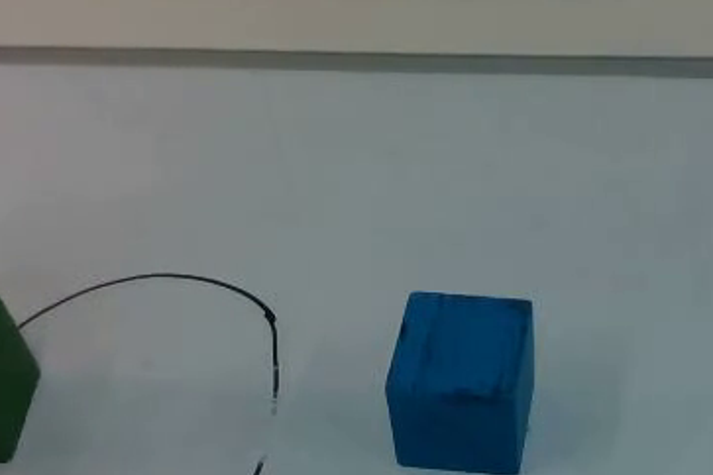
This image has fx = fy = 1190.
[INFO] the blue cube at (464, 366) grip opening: 2.2 inches
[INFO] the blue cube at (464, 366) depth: 17.1 inches
